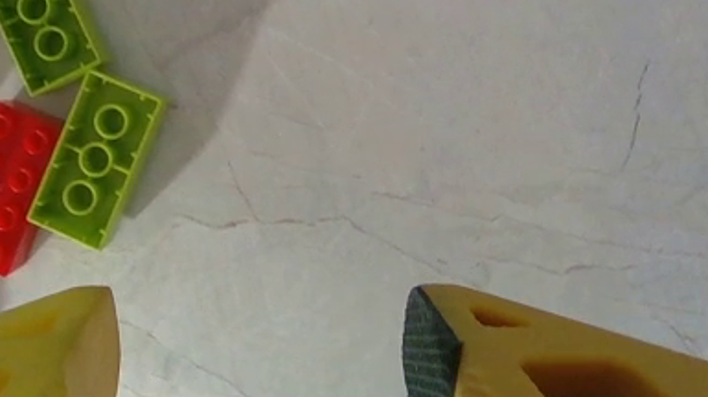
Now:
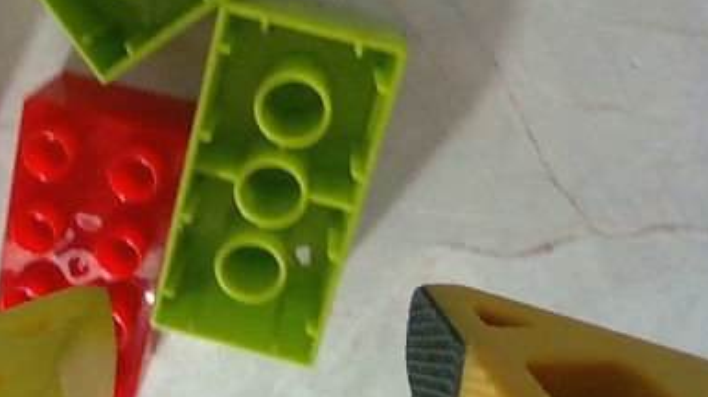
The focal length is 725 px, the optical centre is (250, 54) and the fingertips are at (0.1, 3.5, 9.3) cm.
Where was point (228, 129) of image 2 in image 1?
[81, 127]
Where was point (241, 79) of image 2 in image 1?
[90, 105]
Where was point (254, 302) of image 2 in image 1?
[78, 214]
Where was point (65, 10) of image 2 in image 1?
[21, 62]
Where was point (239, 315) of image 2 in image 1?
[70, 219]
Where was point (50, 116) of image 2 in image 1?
[3, 109]
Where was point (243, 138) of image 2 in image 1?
[87, 132]
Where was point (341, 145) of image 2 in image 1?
[129, 141]
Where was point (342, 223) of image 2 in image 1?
[124, 179]
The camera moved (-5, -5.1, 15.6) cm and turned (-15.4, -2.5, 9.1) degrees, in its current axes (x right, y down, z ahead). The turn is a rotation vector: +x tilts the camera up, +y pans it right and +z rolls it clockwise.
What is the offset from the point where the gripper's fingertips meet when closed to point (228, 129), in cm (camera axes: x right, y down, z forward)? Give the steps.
Match in image 1: (81, 127)
Lens distortion: small
Without the rotation = (81, 127) rotated by (15.4, 2.5, -9.1) degrees = (111, -45)
Disparity in y = -45 − 129 = -174 px
Pixels from centre = -45 − 54 = -99 px
Depth = (focal length × move down − pixels from centre × move ahead) ÷ disparity = (725 × (-5.1) − (-99) × 15.6) ÷ (-174) = (-3697.5 − (-1544.4)) ÷ (-174) = -2153.1 ÷ (-174) = 12.4 cm
Right of the camera = (x − centre x) × depth ÷ focal length = (228 − 250) × 12.4 ÷ 725 = -0.4 cm
Down from the camera = (y − centre y) × depth ÷ focal length = (129 − 54) × 12.4 ÷ 725 = 1.3 cm
Offset = (right, down, depth) − fingertips = (-0.4, 1.3, 12.4) − (0.1, 3.5, 9.3) = (-0.5, -2.2, 3.1) cm
Would the fingertips close on that exact spot? no
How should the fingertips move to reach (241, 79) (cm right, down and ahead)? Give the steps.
Match in image 1: (90, 105)
Lens distortion: small
Without the rotation = (90, 105) rotated by (15.4, 2.5, -9.1) degrees = (116, -68)
Disparity in y = -68 − 79 = -147 px
Pixels from centre = -68 − 54 = -122 px
Depth = (focal length × move down − pixels from centre × move ahead) ÷ disparity = (725 × (-5.1) − (-122) × 15.6) ÷ (-147) = (-3697.5 − (-1903.2)) ÷ (-147) = -1794.3 ÷ (-147) = 12.2 cm
Right of the camera = (x − centre x) × depth ÷ focal length = (241 − 250) × 12.2 ÷ 725 = -0.2 cm
Down from the camera = (y − centre y) × depth ÷ focal length = (79 − 54) × 12.2 ÷ 725 = 0.4 cm
Offset = (right, down, depth) − fingertips = (-0.2, 0.4, 12.2) − (0.1, 3.5, 9.3) = (-0.3, -3.1, 2.9) cm
Would the fingertips close on that exact spot? no
